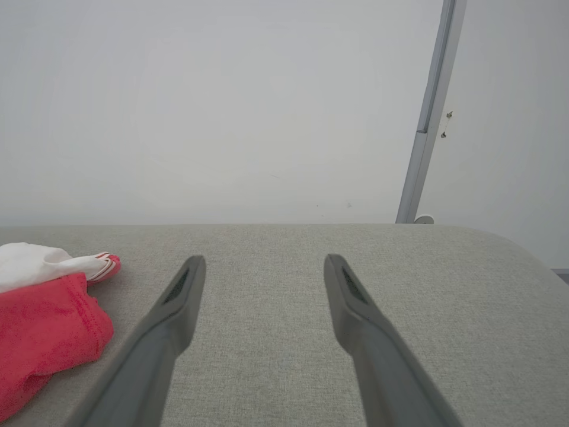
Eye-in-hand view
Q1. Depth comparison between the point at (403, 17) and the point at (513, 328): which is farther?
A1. point at (403, 17)

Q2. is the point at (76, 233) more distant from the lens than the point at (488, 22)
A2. Nope

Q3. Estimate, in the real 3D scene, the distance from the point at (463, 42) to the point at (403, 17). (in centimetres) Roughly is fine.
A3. 15

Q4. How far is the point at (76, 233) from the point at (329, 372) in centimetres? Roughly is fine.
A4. 42

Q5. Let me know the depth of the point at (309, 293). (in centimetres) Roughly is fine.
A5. 32

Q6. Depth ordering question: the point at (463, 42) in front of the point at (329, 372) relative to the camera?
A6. Nope

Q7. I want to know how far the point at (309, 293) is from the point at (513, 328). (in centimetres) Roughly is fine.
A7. 19

